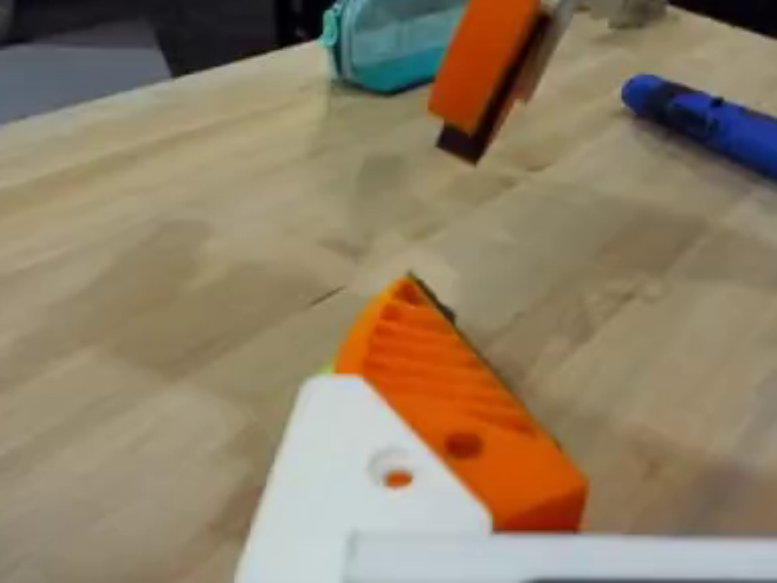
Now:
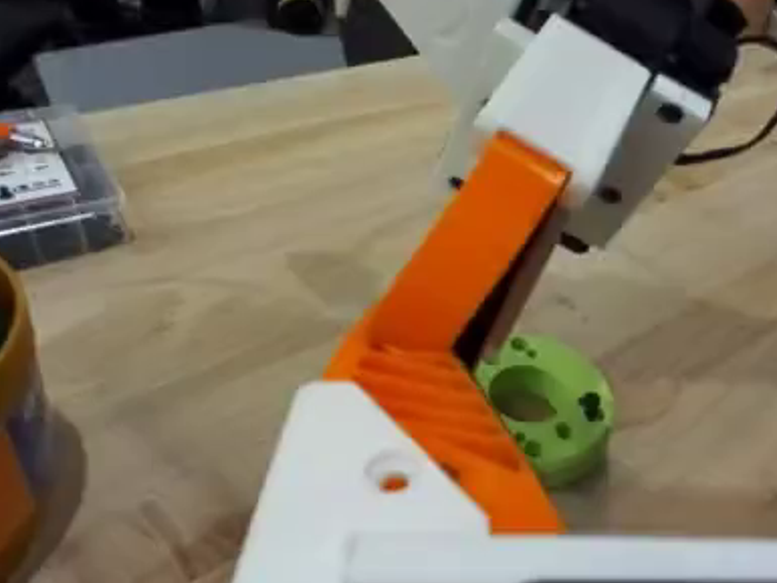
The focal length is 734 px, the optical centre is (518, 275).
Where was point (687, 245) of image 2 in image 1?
[540, 226]
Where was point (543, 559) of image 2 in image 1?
on the gripper
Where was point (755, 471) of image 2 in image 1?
[629, 442]
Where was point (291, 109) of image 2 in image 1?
[100, 135]
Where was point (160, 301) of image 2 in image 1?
out of view
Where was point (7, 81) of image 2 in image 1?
out of view
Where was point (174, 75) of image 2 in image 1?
out of view
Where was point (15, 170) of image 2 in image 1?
out of view
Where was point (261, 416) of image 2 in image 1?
[99, 482]
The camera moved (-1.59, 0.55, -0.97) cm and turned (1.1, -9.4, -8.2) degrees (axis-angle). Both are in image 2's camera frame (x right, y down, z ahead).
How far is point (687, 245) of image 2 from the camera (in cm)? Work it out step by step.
Match in image 1: (540, 226)
Lens distortion: small
Corrected for the turn = (540, 226) rotated by (-1.1, 9.4, 8.2) degrees = (668, 252)
Shift in x = 668 - 687 = -19 px
Pixels from centre = 668 - 518 = 150 px
Depth = (focal length * move right - pixels from centre * move ahead) / shift = (734 * (-1.59) - 150 * (-0.97)) / (-19) = (-1167.06 - (-145.5)) / (-19) = -1021.56 / (-19) = 53.8 cm
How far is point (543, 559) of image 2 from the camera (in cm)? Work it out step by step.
Match in image 1: it moves with the camera, so can't triangulate
Estimated depth ~ 8.5 cm
